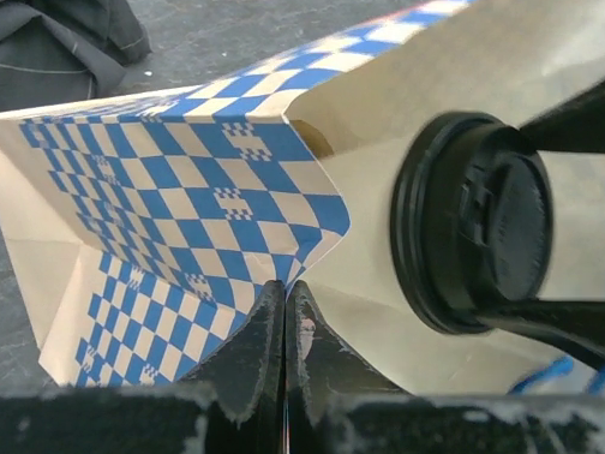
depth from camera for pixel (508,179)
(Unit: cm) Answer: 19.6 centimetres.
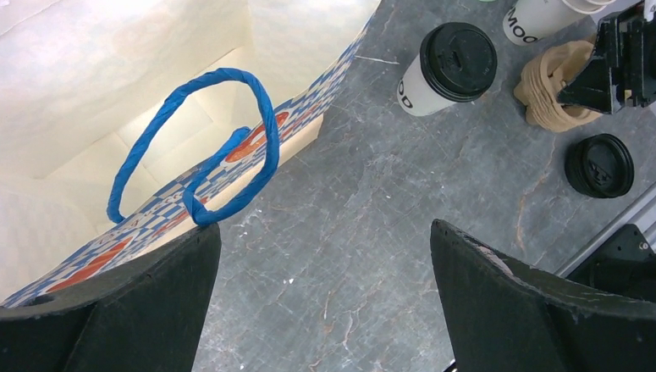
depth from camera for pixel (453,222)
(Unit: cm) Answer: 49.4 centimetres.
